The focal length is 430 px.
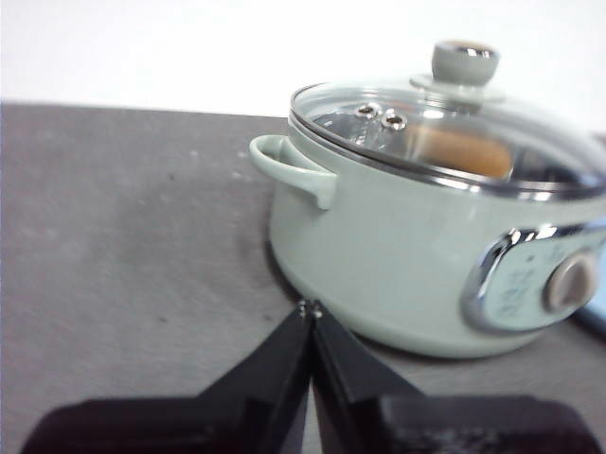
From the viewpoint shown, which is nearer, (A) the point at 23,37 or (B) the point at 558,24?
(A) the point at 23,37

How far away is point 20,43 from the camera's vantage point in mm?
643

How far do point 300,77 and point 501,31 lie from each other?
0.397 m

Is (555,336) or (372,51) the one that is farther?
(372,51)

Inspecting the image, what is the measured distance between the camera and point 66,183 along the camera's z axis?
0.456 m

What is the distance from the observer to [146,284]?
33.3 centimetres

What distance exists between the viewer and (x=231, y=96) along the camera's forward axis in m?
0.773

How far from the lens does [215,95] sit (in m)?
0.764

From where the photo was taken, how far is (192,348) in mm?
285

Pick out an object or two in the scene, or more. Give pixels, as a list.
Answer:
- lid (454, 124)
- corn (459, 152)

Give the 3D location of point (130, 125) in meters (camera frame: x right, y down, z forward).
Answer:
(-0.267, -0.152, 0.642)

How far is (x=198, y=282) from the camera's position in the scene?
34.5 cm

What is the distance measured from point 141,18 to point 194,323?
1.860 feet

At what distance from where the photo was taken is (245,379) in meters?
0.084

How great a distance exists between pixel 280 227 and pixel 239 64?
521 millimetres

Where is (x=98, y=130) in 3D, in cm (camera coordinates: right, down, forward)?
(-29.7, -13.7, 60.8)

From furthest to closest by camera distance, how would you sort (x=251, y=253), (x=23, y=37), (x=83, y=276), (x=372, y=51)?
1. (x=372, y=51)
2. (x=23, y=37)
3. (x=251, y=253)
4. (x=83, y=276)

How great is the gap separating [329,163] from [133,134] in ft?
1.459
